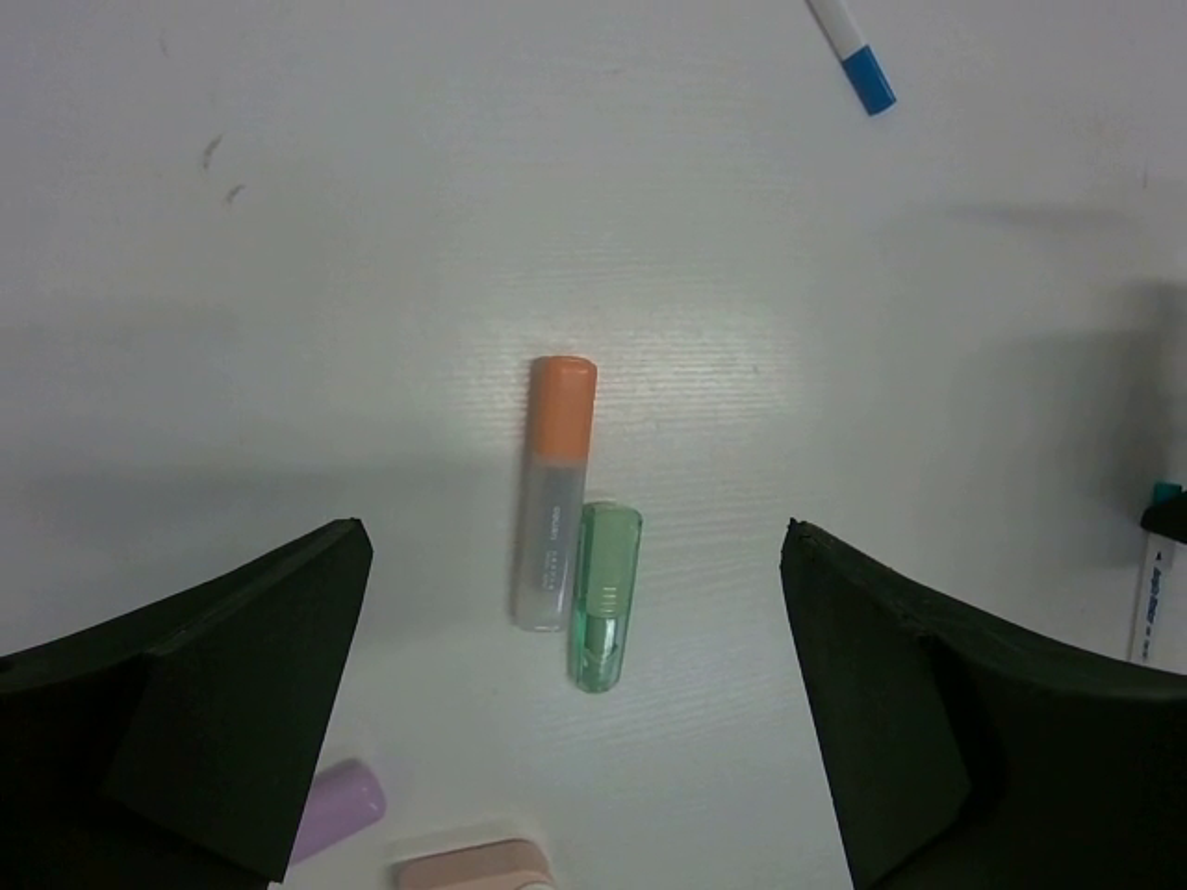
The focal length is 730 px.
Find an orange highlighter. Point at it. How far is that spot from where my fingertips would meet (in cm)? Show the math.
Where the fingertips would meet: pixel (567, 536), depth ≈ 14.9 cm
Orange highlighter: pixel (562, 379), depth ≈ 30.0 cm
Ahead = object depth − fingertip depth = 30.0 − 14.9 = 15.1 cm
Right of the fingertips ≈ -0.9 cm
Down from the fingertips ≈ -4.6 cm
Distance = √(ahead² + right² + down²) = √(15.1² + (-0.9)² + (-4.6)²) = 15.8 cm
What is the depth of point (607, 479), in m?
0.326
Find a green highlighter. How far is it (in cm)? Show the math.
Pixel: (612, 527)
Opposite edges: (590, 692), (614, 503)
Apparent size = √((614 − 590)² + (692 − 503)²) = 191 px
Real size ≈ 8.6 cm
Depth = focal length × real size ÷ apparent size = 730 × 8.6 ÷ 191 = 32.9 cm
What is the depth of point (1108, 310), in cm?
40.3
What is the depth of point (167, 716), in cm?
8.2
